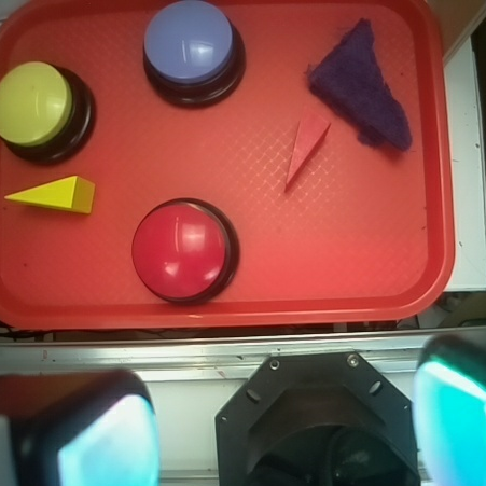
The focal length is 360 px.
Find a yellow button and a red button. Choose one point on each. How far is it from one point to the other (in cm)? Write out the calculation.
Yellow button: pixel (36, 105), depth ≈ 26.2 cm
Red button: pixel (182, 249), depth ≈ 26.2 cm
Offset across the image ≈ 16.5 cm
Depth offset = 26.2 − 26.2 = 0.0 cm
Total distance = √(offset across the image² + depth offset²) = √(16.5² + 0.0²) = 16.5 cm
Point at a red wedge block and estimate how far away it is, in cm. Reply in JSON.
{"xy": [306, 148], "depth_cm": 27.7}
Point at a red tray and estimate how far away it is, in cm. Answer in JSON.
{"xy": [425, 161], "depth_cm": 30.0}
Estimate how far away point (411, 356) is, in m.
0.281
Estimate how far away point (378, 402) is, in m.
0.256
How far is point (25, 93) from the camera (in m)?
0.260
